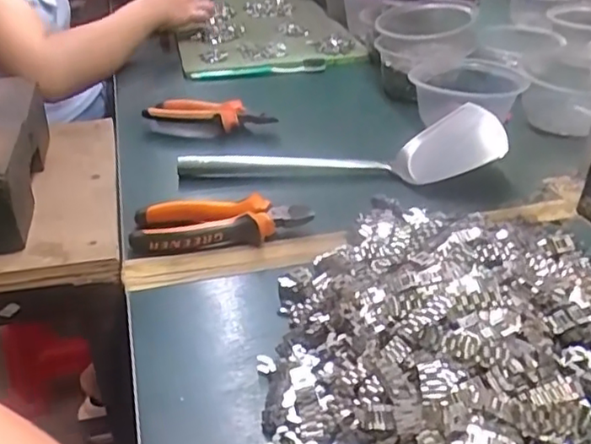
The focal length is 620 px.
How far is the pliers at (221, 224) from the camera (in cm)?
51.6
